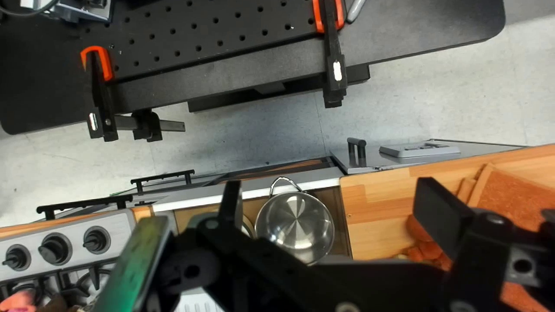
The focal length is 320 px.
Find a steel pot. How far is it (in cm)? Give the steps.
Pixel: (299, 216)
Edge pixels: (264, 203), (333, 241)
Size in the image = √((333 − 264)² + (241 − 203)²) = 79 px
True size ≈ 12.9 cm
Depth = focal length × true size ÷ size in the image = 320 × 12.9 ÷ 79 = 52.3 cm
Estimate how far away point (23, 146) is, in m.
1.230
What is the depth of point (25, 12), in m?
0.383
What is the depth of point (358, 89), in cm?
106.4
